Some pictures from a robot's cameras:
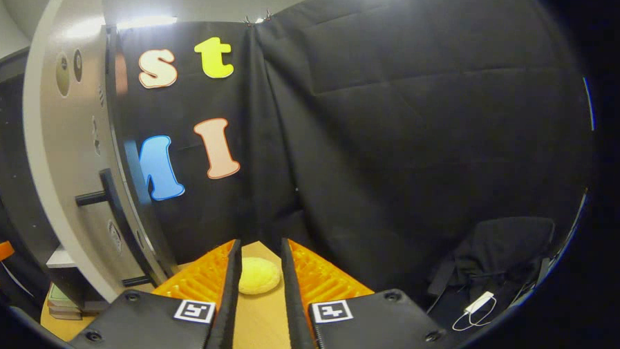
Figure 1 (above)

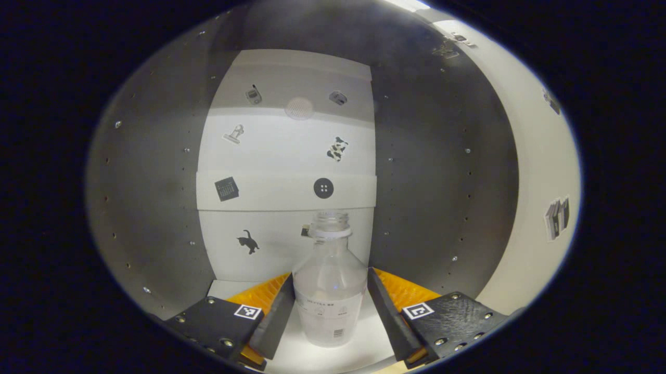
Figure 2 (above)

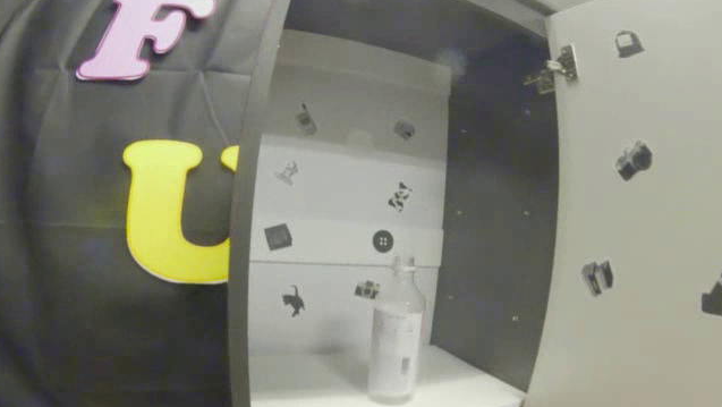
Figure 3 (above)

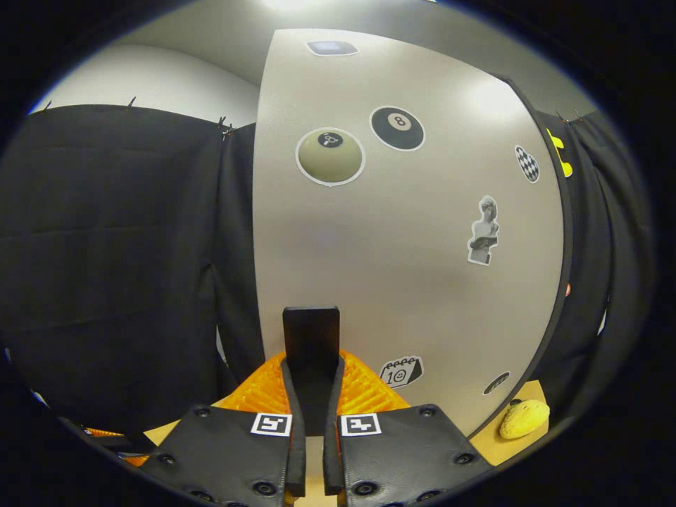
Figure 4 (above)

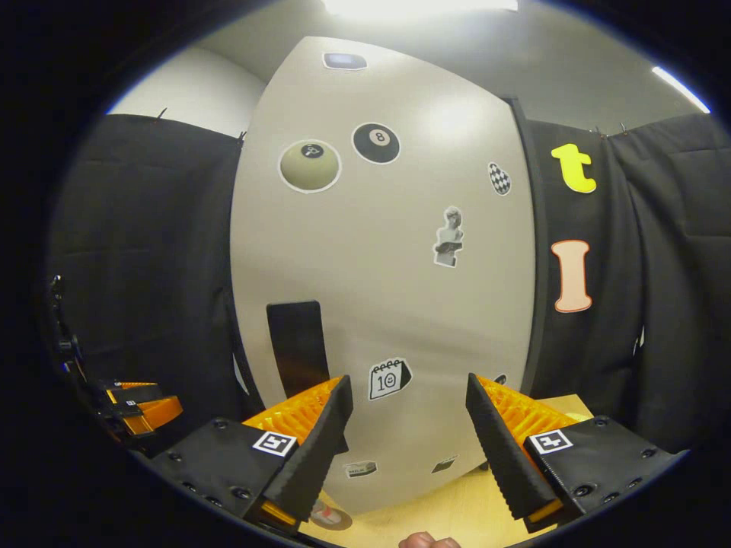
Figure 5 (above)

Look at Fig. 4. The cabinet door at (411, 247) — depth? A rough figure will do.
14cm.
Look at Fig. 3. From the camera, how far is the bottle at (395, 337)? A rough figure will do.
39cm.
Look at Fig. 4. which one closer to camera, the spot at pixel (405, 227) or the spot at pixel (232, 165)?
The spot at pixel (405, 227).
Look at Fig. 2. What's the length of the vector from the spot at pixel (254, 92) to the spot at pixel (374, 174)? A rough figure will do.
33cm.
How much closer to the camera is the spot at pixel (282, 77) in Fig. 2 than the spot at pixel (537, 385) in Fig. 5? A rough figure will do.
34cm.
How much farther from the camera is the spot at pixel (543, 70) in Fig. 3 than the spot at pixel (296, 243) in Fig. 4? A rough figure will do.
32cm.
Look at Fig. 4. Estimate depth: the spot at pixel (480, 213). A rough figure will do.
14cm.
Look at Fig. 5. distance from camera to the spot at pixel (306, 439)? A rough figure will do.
7cm.
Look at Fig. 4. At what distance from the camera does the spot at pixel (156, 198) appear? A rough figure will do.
29cm.
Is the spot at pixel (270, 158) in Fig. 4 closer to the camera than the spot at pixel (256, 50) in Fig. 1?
Yes.
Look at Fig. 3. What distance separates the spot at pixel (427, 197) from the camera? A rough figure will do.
67cm.
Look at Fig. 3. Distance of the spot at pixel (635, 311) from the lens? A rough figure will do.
28cm.
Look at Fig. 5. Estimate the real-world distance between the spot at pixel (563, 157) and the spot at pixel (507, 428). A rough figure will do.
108cm.
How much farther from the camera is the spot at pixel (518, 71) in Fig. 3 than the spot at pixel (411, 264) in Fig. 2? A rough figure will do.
26cm.
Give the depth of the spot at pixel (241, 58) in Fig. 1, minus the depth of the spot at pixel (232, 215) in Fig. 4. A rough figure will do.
60cm.
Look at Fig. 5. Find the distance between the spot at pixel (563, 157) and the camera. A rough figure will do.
61cm.
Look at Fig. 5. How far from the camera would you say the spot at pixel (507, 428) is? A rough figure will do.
7cm.
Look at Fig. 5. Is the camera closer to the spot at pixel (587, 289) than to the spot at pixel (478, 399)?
No.
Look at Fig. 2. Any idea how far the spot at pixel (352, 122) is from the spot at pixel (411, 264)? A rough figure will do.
35cm.
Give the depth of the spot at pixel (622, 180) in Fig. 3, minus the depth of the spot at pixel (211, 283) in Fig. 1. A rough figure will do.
24cm.
